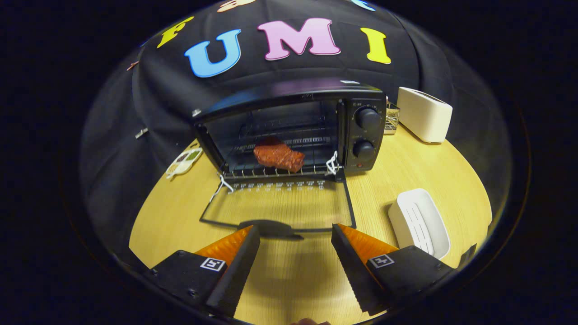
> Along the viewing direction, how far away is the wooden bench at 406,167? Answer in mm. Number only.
274
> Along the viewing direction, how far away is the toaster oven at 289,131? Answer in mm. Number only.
389
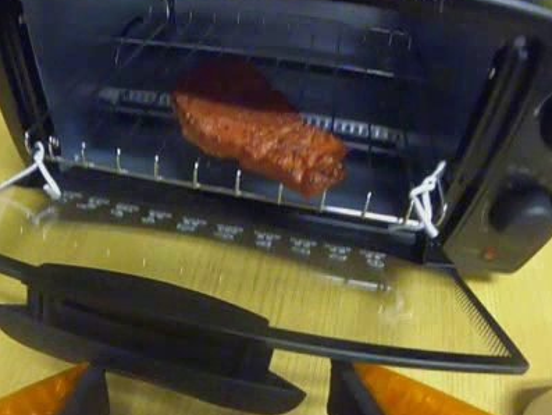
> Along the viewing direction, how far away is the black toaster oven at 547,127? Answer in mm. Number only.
174
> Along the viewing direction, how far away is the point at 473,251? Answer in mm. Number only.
241
